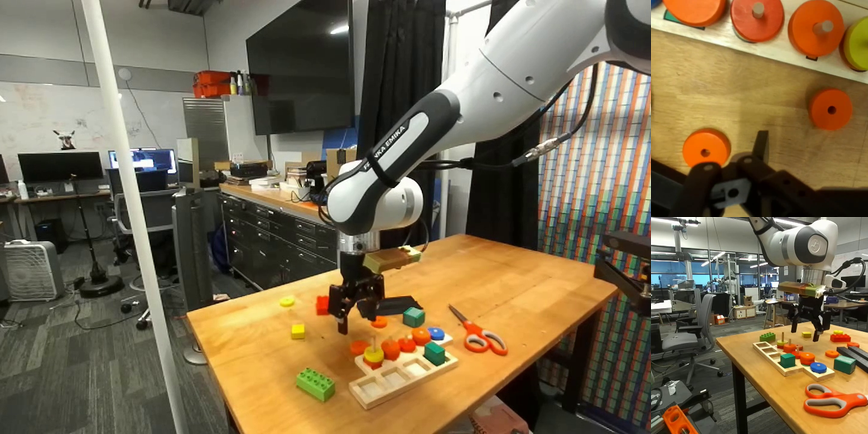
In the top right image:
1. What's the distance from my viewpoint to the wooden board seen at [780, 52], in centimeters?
Roughly 16.8 centimeters.
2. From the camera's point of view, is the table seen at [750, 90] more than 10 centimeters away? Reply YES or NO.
YES.
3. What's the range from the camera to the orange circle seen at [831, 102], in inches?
Roughly 7.0 inches.
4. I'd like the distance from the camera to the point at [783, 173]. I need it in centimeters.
Roughly 9.6 centimeters.
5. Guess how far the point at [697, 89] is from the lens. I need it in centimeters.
Roughly 18.8 centimeters.
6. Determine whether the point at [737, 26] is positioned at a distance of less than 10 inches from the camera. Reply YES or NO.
YES.
